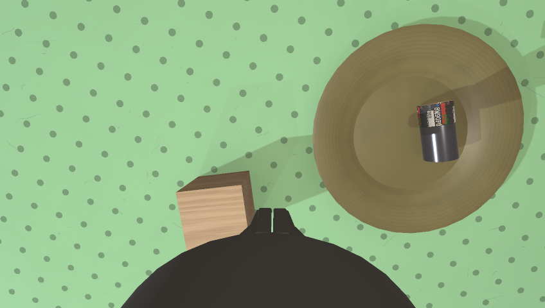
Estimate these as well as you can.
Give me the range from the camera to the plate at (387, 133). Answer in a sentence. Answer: In camera coordinates, the plate at (387, 133) has a depth of 21.2 centimeters.
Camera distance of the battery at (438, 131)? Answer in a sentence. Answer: The battery at (438, 131) lies at roughly 18.7 centimeters from the camera.
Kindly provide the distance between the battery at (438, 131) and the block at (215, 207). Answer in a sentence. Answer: The segment joining the battery at (438, 131) and the block at (215, 207) has a length of 19.3 centimeters.
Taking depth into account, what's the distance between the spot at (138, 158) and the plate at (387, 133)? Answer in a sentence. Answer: The real-world distance between the spot at (138, 158) and the plate at (387, 133) is approximately 24.4 centimeters.
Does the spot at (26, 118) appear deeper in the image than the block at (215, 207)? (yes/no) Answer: yes
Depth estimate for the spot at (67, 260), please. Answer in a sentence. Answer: The z-distance from the camera to the spot at (67, 260) is 24.0 centimeters.
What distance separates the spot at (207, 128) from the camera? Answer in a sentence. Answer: Along the camera's viewing axis, the spot at (207, 128) is 21.8 centimeters out.
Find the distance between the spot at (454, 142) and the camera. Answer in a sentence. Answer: The spot at (454, 142) sits 18.7 centimeters from the camera.
